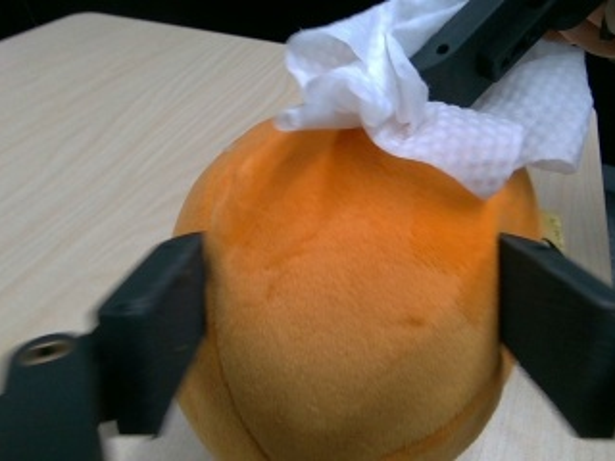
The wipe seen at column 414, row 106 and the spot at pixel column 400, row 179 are 18mm apart.
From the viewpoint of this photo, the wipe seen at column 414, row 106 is 94mm away.
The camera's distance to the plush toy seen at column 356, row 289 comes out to 82mm.
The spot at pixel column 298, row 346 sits 80mm from the camera.
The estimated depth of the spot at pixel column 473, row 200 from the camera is 89mm.
